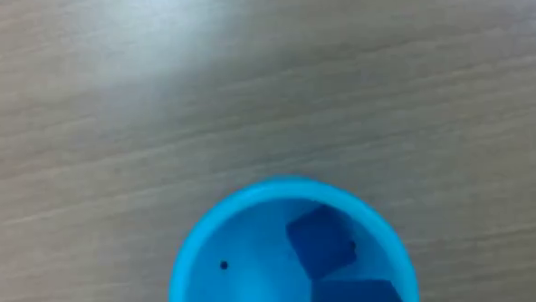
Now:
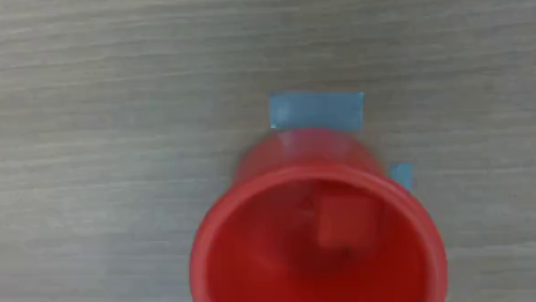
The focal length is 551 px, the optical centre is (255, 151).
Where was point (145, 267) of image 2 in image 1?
out of view
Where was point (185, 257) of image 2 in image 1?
out of view
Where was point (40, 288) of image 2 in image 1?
out of view
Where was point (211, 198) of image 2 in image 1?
out of view
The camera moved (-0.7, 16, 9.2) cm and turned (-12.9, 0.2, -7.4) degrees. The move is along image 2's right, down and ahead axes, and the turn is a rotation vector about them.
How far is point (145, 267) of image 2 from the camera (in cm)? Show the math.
Match in image 1: out of view, so can't triangulate
Estimated depth ≈ 29.3 cm
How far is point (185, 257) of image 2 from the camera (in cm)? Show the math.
Match in image 1: out of view, so can't triangulate
Estimated depth ≈ 28.9 cm
